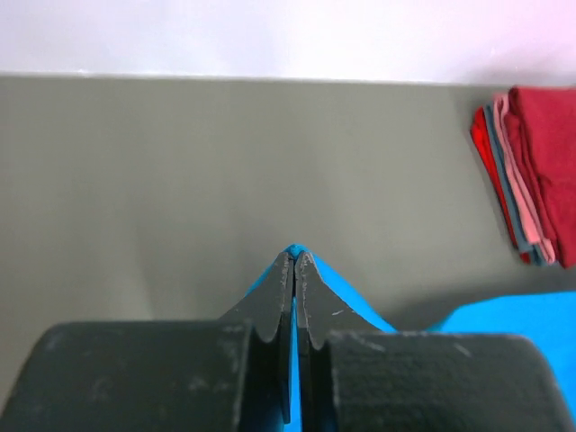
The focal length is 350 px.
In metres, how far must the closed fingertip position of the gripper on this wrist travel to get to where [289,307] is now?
0.059

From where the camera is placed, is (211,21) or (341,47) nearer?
(211,21)

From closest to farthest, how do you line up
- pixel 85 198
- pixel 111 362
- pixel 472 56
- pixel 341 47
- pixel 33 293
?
pixel 111 362, pixel 33 293, pixel 85 198, pixel 341 47, pixel 472 56

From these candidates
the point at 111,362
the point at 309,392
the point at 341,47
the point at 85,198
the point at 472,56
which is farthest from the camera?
the point at 472,56

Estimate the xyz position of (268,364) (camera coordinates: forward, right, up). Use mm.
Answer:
(47, -3, -20)

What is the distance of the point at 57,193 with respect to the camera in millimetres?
258

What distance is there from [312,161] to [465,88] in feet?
0.956

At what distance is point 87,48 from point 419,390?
32.3 centimetres

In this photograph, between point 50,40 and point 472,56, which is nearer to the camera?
point 50,40

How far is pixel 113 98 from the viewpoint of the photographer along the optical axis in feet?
0.961

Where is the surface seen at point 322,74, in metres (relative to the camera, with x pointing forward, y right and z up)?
(0.380, 0.032, 0.154)

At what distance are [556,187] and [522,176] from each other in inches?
1.47

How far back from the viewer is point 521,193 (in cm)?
43.0

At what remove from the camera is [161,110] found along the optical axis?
307mm

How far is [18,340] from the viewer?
0.745ft

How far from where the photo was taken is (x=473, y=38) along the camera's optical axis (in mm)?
383

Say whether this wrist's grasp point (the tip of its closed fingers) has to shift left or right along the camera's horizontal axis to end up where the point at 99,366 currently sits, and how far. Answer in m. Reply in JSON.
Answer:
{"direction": "left", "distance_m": 0.019}

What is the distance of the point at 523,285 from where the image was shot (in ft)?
1.433

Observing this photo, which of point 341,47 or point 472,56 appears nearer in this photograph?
point 341,47

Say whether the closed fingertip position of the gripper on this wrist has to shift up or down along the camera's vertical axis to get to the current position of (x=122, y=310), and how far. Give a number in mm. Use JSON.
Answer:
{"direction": "down", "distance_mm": 49}

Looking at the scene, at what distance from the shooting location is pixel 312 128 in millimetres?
367

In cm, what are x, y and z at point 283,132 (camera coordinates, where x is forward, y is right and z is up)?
(35.1, -1.0, 8.4)

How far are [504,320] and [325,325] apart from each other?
359 mm

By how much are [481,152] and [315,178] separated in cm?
25.8

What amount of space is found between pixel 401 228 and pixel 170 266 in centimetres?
24.0

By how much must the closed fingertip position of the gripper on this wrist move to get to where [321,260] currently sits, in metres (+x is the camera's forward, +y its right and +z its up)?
(0.183, 0.026, -0.022)

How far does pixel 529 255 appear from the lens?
438mm
